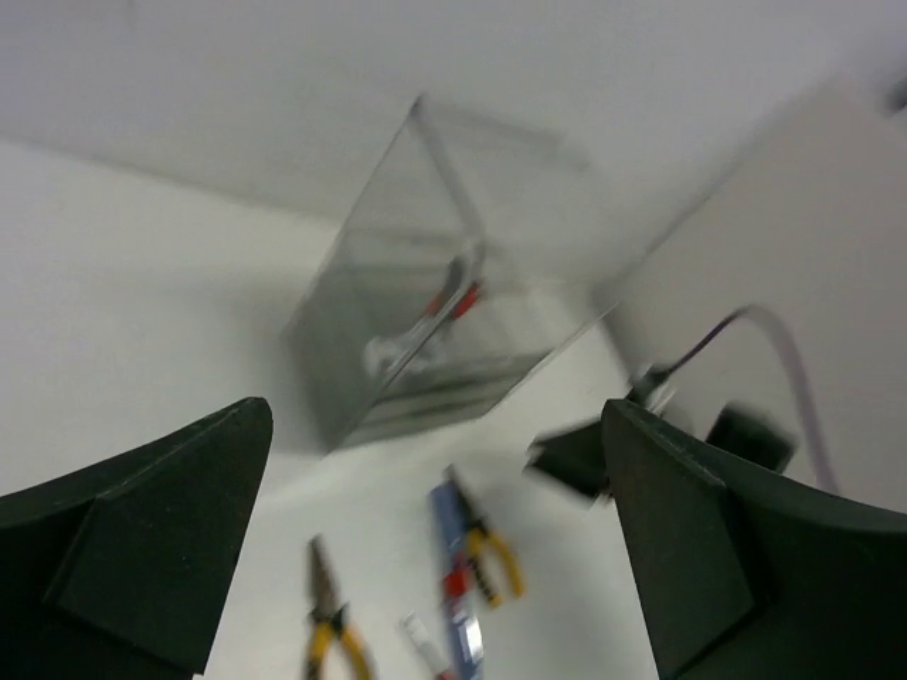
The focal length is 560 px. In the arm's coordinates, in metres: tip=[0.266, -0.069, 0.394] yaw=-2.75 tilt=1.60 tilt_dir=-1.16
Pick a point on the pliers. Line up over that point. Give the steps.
Pliers: pixel (329, 616)
Spot straight below the gripper: (157, 676)
Offset right in the image ≈ 0.122 m
Offset up in the image ≈ 0.058 m
Image right, in the arm's axes = (cos(yaw), sin(yaw)) = (cos(-2.75), sin(-2.75)) = (-0.924, -0.382)
Image up, in the arm's axes = (-sin(yaw), cos(yaw)) = (0.382, -0.924)
Move = offset right * image right + offset up * image up = 0.122 * (-0.924, -0.382) + 0.058 * (0.382, -0.924) = (-0.091, -0.100) m
New position = tip + move = (0.266, -0.069) + (-0.091, -0.100) = (0.175, -0.169) m
Distance to move = sqrt((-0.091)^2 + (-0.100)^2) = 0.135 m
Already lined up (within 0.02 m)? 0.135 >= 0.02, so no
